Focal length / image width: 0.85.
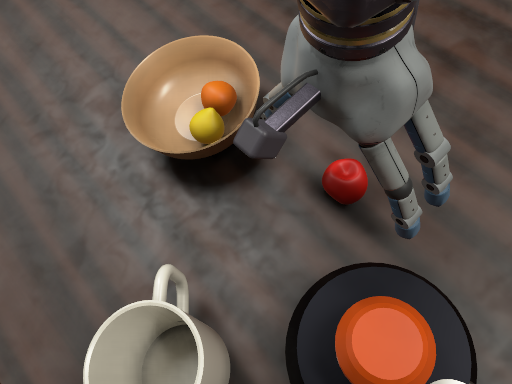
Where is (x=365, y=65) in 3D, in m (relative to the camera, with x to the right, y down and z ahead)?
(0.058, -0.066, 0.229)

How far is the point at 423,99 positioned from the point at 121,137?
0.365 m

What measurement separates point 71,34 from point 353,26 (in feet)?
1.742

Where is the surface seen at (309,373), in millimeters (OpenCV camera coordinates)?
(40, 135, 324)

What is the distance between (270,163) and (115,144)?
18.8cm

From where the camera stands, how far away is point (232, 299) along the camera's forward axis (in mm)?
413

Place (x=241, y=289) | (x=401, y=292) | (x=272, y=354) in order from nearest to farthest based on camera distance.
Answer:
1. (x=401, y=292)
2. (x=272, y=354)
3. (x=241, y=289)

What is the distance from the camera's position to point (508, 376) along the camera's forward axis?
0.349 meters

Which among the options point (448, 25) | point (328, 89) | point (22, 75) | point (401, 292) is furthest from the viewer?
point (22, 75)

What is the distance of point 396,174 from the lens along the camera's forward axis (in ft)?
0.933

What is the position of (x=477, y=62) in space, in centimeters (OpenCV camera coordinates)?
(24.1, -14.1, 47.4)

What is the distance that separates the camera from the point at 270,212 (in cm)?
44.3

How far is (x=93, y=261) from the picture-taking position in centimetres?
45.5

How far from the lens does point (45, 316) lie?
1.441 ft

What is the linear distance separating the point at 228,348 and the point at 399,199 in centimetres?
20.8

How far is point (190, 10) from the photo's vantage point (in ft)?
1.914

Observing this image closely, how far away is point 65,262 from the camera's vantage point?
0.460 meters

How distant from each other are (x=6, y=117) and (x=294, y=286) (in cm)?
43.0

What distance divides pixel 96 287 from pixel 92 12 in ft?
1.303

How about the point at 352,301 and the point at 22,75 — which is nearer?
the point at 352,301

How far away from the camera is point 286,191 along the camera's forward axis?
450 millimetres

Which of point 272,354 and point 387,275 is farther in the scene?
point 272,354

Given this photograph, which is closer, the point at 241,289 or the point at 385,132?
the point at 385,132
